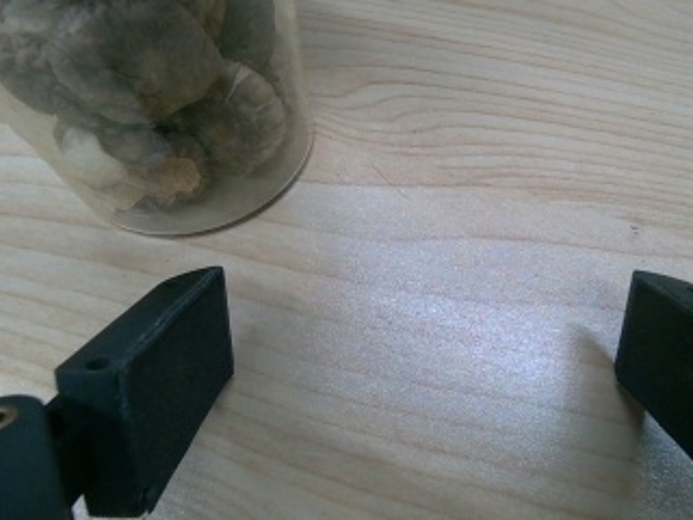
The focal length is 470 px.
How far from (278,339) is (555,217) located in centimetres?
7.3

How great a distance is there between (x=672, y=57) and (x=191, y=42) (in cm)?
14.5

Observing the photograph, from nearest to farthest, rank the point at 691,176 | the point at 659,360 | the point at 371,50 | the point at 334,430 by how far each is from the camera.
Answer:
the point at 659,360, the point at 334,430, the point at 691,176, the point at 371,50

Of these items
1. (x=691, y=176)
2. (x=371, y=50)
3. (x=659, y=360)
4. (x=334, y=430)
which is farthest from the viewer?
(x=371, y=50)

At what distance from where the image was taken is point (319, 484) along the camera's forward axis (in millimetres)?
89

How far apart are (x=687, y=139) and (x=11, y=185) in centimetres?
18.4

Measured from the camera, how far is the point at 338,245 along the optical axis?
0.114 meters

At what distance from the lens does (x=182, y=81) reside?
0.276ft

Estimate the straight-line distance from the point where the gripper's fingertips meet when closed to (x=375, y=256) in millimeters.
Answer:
13

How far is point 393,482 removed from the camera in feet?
0.288

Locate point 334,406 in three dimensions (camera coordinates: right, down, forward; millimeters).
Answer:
(-2, 30, 96)

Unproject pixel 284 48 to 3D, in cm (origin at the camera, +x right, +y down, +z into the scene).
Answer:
(-1.3, -4.4, 10.0)

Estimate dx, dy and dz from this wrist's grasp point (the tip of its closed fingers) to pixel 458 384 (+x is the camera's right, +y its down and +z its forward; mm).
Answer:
(6, 19, -15)

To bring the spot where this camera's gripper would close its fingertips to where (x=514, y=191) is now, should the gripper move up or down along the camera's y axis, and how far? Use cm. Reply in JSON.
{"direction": "up", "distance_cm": 2.4}

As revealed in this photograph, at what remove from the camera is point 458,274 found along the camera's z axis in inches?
4.27

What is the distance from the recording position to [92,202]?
115 millimetres

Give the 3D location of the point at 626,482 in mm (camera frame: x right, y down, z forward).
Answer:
(53, 42, 84)

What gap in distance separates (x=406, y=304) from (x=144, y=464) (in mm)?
61

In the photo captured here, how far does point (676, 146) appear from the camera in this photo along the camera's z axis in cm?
12.3

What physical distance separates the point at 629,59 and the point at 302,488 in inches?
6.04

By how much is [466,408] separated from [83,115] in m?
0.090

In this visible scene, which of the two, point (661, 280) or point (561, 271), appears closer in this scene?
point (661, 280)

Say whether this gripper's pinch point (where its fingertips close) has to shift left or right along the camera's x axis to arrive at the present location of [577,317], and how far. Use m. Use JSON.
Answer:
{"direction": "right", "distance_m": 0.034}

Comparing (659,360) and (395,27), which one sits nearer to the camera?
(659,360)

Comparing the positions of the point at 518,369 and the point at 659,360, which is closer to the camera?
the point at 659,360

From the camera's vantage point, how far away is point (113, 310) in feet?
0.360

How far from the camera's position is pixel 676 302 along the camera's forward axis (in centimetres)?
6.7
